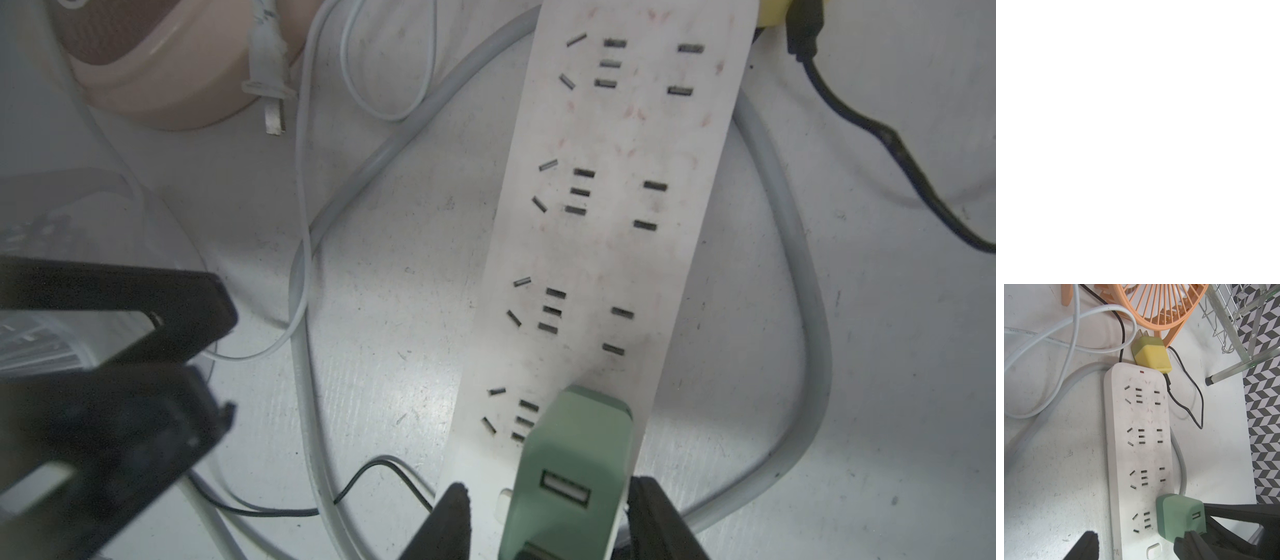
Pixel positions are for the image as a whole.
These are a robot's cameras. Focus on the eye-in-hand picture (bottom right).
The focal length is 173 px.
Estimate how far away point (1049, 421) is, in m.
0.174
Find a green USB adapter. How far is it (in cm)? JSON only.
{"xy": [1178, 514], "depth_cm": 17.1}
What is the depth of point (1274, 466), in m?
0.517
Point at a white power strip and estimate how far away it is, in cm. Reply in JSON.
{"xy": [1138, 437], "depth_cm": 20.0}
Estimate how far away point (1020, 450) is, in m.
0.155
